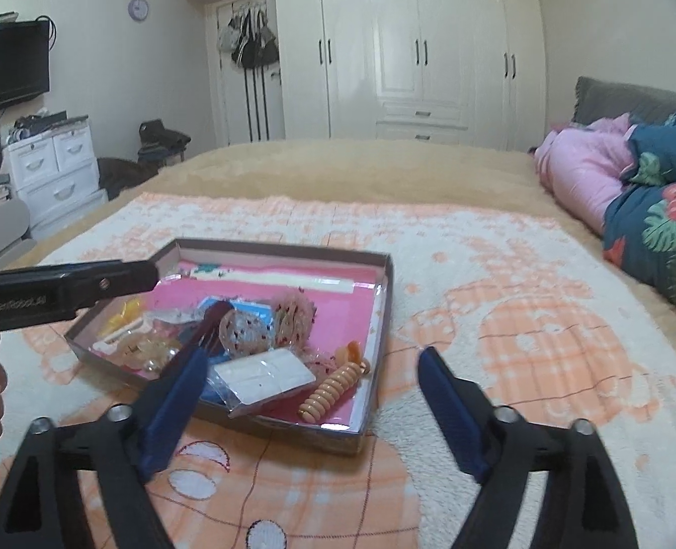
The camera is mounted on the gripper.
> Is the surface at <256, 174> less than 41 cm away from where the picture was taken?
No
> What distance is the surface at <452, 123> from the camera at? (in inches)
Maybe 89.3 in.
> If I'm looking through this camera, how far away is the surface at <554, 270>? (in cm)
Estimated at 37.8 cm.
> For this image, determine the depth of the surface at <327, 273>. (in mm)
Its depth is about 371 mm.
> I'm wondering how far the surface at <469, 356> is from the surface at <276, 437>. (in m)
I'd say 0.179 m.
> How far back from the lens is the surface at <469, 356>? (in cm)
It's about 25.7 cm away.
